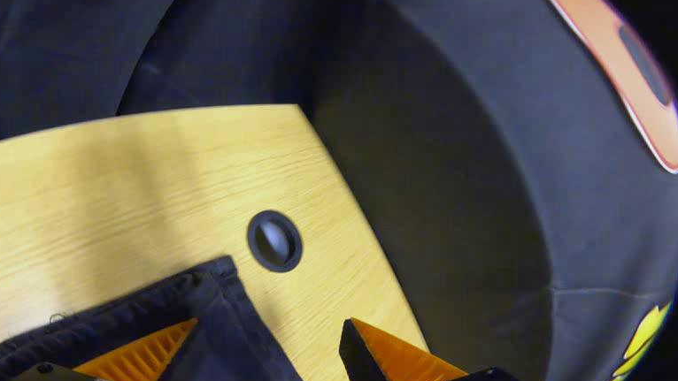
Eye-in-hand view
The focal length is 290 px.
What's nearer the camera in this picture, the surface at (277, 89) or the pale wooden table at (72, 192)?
the pale wooden table at (72, 192)
